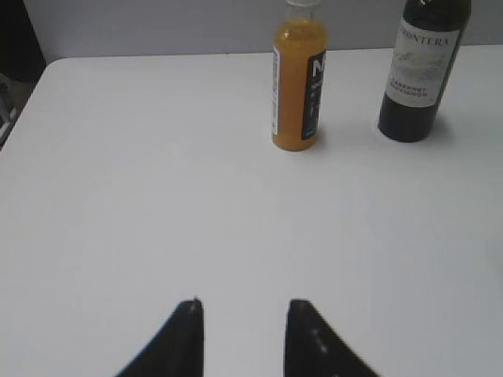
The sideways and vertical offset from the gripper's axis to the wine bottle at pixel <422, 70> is 176mm right and 44mm up.
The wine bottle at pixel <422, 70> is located 409mm from the end effector's fingertips.
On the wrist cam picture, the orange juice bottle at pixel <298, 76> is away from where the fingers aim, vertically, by 40mm up.
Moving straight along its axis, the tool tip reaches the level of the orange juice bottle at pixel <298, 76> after 362mm.
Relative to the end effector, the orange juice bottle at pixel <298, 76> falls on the right.
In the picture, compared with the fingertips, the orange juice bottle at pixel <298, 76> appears higher.
